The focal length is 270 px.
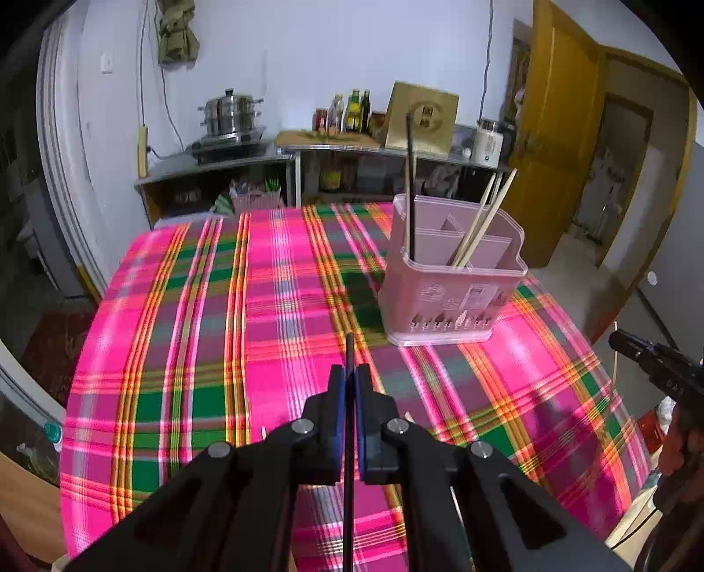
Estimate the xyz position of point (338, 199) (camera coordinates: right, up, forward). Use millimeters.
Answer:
(-58, 598, 1502)

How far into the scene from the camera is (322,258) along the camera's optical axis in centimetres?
42.0

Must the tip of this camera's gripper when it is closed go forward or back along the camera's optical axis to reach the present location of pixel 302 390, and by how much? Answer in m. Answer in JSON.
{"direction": "forward", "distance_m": 0.127}

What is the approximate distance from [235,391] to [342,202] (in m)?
1.448

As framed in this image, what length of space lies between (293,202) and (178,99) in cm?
98.1

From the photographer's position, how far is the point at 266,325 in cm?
31.3

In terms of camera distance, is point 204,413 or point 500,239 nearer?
point 204,413

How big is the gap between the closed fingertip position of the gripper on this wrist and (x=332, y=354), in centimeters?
16.5

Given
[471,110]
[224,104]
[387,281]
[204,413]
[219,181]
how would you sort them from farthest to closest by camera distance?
1. [471,110]
2. [219,181]
3. [224,104]
4. [387,281]
5. [204,413]

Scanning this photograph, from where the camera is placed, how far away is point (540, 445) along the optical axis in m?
0.210

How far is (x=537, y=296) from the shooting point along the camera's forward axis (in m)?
0.389

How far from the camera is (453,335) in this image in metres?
0.311

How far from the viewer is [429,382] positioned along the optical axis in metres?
0.272

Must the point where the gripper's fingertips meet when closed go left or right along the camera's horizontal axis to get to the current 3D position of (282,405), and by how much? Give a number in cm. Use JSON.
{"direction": "left", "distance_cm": 6.3}

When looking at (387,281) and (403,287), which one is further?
(387,281)

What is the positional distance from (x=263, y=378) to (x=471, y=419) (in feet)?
0.723

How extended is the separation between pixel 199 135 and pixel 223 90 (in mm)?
292

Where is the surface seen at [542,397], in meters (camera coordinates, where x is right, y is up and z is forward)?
(0.239, -0.118, 0.254)

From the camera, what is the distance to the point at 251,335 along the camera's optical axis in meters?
0.301

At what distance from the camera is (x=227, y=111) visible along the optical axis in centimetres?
86.8

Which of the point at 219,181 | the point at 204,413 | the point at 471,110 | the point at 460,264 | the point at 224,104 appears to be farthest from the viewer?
the point at 471,110

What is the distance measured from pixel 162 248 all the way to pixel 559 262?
2.798 meters

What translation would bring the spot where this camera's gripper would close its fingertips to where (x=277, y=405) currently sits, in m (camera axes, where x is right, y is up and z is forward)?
(-0.068, -0.065, 0.112)

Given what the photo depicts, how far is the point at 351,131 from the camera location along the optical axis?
1258 mm

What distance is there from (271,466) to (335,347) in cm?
24.1

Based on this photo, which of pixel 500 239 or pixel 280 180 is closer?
pixel 500 239

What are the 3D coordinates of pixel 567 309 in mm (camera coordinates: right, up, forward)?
(1575, -54, 1472)
